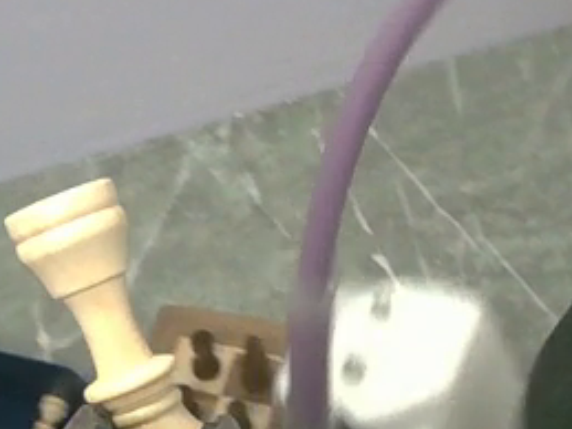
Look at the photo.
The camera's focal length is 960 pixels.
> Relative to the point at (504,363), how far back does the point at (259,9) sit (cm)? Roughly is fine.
by 43 cm
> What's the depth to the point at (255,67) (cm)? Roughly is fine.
About 70 cm from the camera.
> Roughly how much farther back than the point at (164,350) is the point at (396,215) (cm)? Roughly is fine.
About 10 cm further away.
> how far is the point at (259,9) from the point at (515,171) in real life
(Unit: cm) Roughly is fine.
21 cm
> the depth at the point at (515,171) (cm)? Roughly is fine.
Its depth is about 67 cm.
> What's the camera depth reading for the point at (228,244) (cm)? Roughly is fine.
That's 64 cm.
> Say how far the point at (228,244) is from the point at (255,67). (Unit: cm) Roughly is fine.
That's roughly 14 cm.
